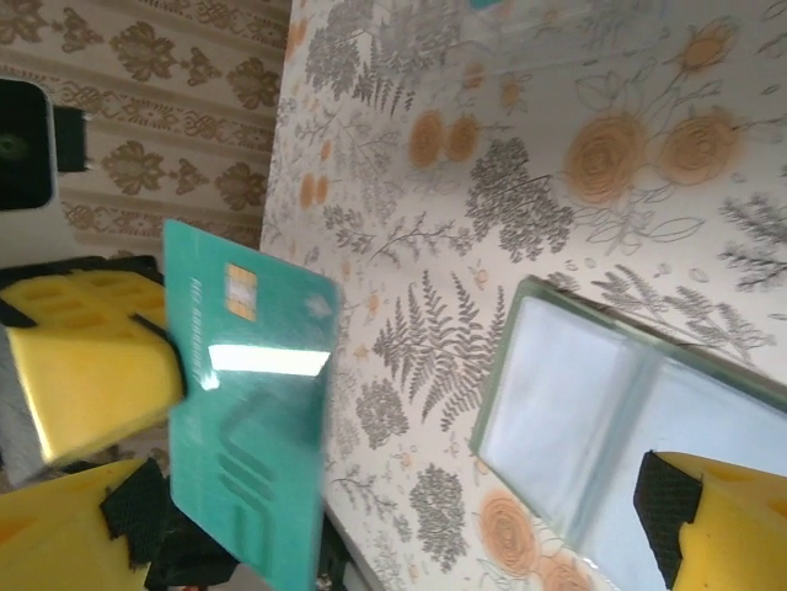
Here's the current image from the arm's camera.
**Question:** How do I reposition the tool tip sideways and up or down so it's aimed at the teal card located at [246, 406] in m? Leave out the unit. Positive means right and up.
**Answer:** -0.035, +0.002

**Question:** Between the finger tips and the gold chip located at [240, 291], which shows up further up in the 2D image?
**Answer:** the gold chip located at [240, 291]

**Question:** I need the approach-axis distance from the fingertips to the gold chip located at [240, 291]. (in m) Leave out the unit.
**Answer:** 0.023

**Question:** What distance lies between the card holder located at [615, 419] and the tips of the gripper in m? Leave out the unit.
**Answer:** 0.139

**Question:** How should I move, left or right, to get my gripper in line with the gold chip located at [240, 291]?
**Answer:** left

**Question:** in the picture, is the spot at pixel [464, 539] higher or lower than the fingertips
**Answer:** lower

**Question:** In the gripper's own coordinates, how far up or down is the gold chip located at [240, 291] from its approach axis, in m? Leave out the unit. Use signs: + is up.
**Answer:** +0.030

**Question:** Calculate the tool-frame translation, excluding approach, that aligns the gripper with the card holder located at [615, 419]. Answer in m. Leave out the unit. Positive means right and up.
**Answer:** +0.090, -0.059

